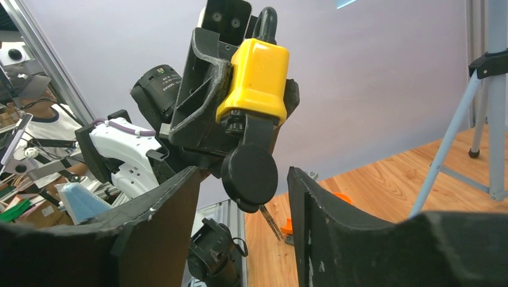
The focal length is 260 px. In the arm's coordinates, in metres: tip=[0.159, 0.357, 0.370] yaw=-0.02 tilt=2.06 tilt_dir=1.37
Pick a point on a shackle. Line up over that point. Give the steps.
Shackle: at (265, 28)
Spot straight below the gripper: (241, 173)
Error right in the image ~ 0.039 m
Error up in the image ~ 0.006 m
Image right, in the arm's axes = (cos(yaw), sin(yaw)) = (cos(-0.02), sin(-0.02)) = (1.000, -0.020)
Image up, in the arm's axes = (-sin(yaw), cos(yaw)) = (0.020, 1.000)
Move = error right * image right + error up * image up = 0.039 * (1.000, -0.020) + 0.006 * (0.020, 1.000) = (0.039, 0.005) m
Target = tip + move = (0.159, 0.357) + (0.039, 0.005) = (0.198, 0.362) m
Distance to move = sqrt(0.039**2 + 0.005**2) = 0.039 m
Already lined up (within 0.02 m)? 0.039 >= 0.02, so no
